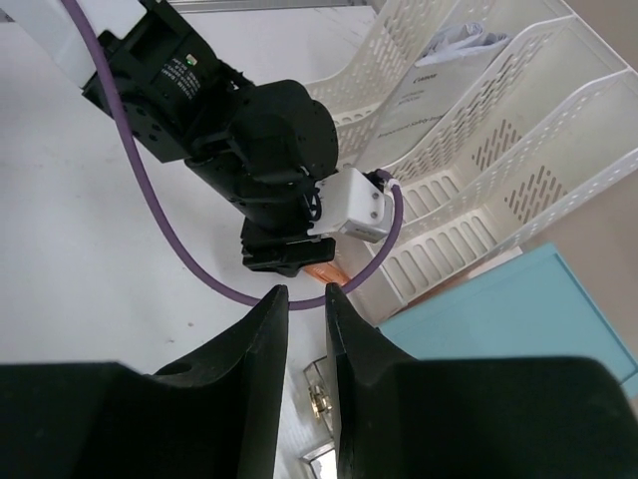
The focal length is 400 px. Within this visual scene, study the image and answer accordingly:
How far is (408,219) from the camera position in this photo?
578 millimetres

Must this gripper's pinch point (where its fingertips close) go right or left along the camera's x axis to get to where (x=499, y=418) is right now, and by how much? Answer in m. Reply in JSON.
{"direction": "right", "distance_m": 0.019}

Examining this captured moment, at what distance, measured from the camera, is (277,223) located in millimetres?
355

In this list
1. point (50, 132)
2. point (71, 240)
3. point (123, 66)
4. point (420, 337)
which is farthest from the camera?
point (50, 132)

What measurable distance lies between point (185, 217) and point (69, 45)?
29.0 cm

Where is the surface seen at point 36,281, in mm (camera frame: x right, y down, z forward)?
(-319, 44, 436)

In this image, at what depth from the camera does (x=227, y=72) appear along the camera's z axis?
286 millimetres

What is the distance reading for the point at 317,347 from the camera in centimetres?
47.2

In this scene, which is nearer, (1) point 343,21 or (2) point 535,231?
(2) point 535,231

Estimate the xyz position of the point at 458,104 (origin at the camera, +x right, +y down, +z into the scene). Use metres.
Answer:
(0.152, -0.153, 0.436)

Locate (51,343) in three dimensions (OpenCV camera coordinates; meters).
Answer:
(-0.286, 0.107, 0.413)

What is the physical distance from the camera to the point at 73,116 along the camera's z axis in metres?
0.538

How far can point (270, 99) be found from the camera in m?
0.264

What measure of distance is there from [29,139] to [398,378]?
63.2cm

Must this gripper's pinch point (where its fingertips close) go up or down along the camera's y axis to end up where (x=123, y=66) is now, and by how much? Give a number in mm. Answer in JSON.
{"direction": "up", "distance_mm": 124}

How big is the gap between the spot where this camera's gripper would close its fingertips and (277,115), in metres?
0.150

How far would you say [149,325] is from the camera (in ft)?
1.449

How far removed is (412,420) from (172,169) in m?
0.558

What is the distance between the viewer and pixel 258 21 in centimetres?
70.6

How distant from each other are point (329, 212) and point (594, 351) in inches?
11.60

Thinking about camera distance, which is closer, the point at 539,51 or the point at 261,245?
the point at 261,245

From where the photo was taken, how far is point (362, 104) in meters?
0.644

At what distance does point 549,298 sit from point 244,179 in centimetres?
32.1

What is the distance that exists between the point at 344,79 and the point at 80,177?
1.251 ft

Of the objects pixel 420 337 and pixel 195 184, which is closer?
pixel 420 337

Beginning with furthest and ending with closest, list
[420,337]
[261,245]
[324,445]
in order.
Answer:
[324,445] > [261,245] > [420,337]

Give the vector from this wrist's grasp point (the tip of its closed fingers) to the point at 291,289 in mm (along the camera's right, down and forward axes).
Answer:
(-32, 41, 347)
